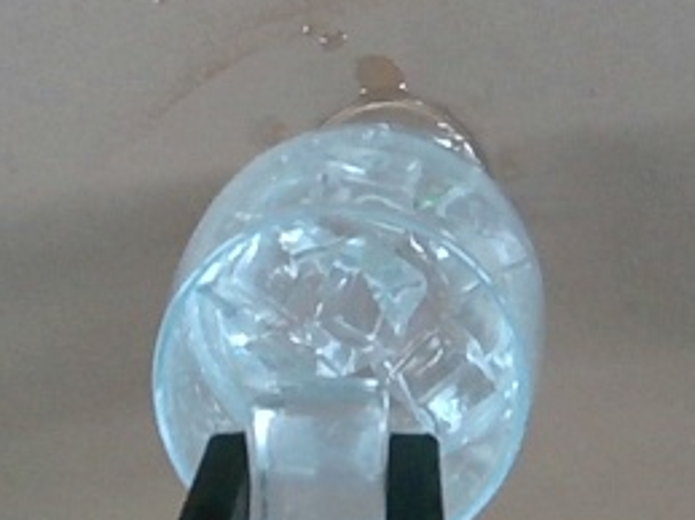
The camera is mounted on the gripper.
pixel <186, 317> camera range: 18 cm.
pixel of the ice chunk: <320, 473>
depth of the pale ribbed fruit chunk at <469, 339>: Can't see any pale ribbed fruit chunk.
